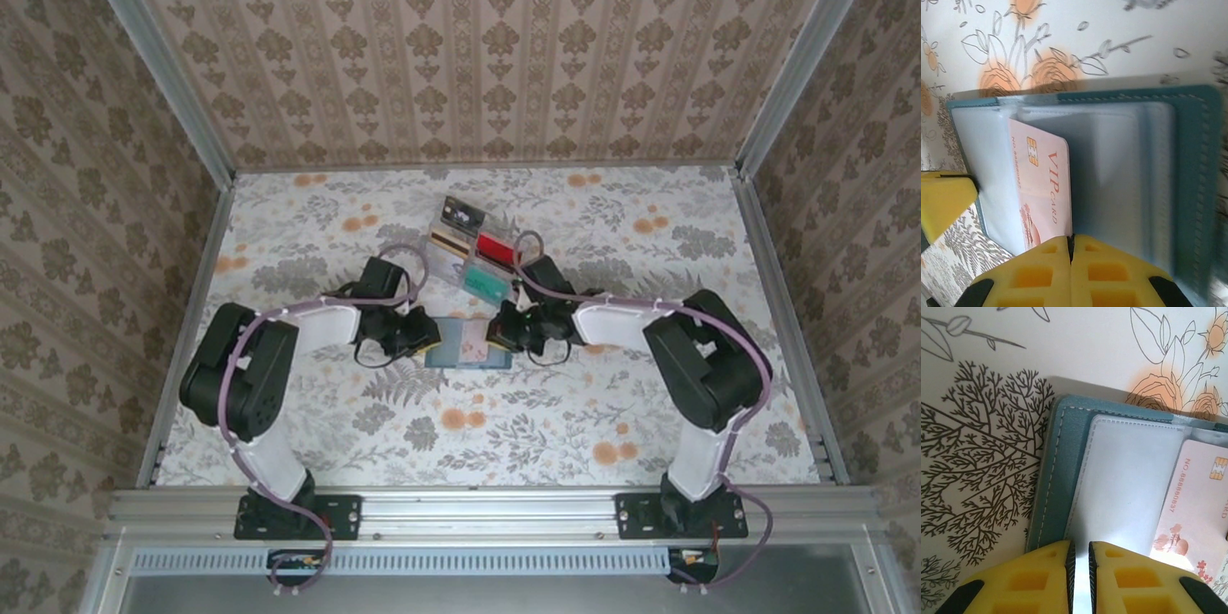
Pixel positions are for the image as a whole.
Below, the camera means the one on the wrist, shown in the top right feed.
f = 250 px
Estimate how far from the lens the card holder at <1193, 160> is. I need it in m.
It's 0.077m away.
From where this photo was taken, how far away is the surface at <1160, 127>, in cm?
The depth is 7.9cm.
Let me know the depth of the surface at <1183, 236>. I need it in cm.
About 8.5cm.
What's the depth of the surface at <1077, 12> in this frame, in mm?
88mm.
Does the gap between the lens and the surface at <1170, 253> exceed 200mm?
no
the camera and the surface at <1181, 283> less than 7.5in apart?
yes
